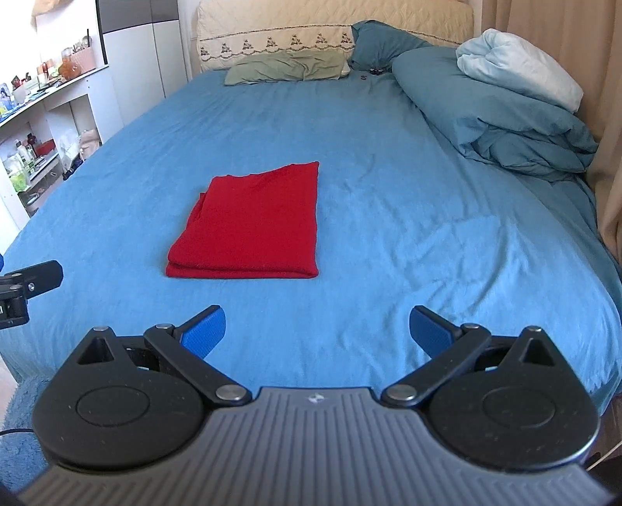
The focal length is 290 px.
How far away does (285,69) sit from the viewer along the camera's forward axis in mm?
1309

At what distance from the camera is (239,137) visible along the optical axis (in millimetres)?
812

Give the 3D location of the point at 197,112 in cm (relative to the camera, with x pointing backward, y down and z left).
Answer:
(-105.4, -58.1, 49.6)

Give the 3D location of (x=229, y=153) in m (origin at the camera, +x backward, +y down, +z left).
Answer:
(-0.730, -0.259, 0.233)

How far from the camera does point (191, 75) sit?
1.518m

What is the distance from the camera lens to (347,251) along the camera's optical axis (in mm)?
456

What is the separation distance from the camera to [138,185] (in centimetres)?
63.2

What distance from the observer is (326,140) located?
2.561ft

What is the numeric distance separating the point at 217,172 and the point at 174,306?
0.393m

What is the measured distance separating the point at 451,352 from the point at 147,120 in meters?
1.342

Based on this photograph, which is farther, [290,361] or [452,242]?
[452,242]

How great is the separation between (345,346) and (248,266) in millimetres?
180

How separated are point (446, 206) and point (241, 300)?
430 mm

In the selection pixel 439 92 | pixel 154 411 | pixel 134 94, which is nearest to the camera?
pixel 154 411

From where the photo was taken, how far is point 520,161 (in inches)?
24.04

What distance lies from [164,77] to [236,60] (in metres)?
0.479

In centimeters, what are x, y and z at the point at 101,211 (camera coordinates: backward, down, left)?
(-55.2, -9.1, 51.3)

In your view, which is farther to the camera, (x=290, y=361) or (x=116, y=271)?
(x=116, y=271)

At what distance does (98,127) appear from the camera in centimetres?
90.2

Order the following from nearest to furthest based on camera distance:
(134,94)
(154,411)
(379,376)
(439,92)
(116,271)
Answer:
(154,411)
(379,376)
(116,271)
(439,92)
(134,94)

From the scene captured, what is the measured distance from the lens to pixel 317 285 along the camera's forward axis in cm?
40.5

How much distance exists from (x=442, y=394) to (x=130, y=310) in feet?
1.448

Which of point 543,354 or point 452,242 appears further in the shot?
point 452,242
